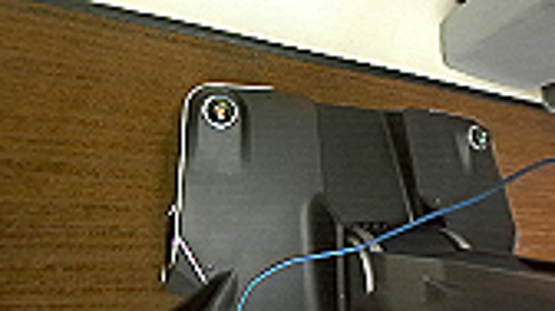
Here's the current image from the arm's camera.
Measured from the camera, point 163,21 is 30.1 in away.
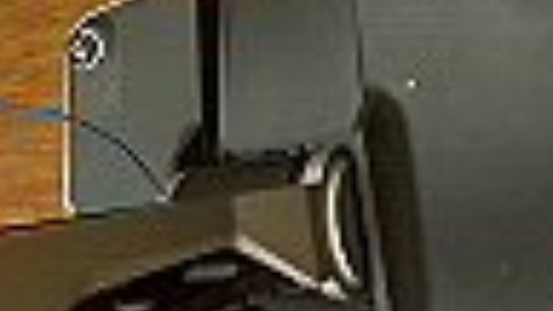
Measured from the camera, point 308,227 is 15.0 in away.
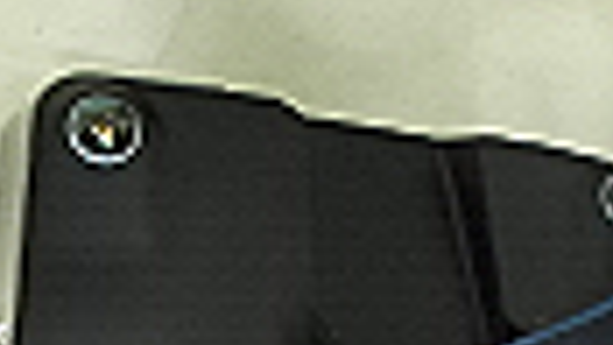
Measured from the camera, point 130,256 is 18.5 in away.
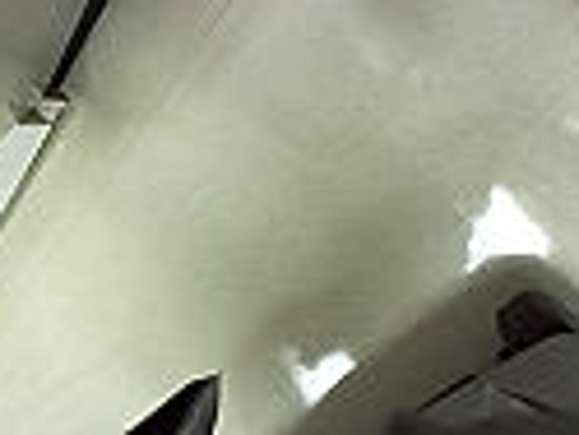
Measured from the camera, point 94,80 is 26.6 in away.
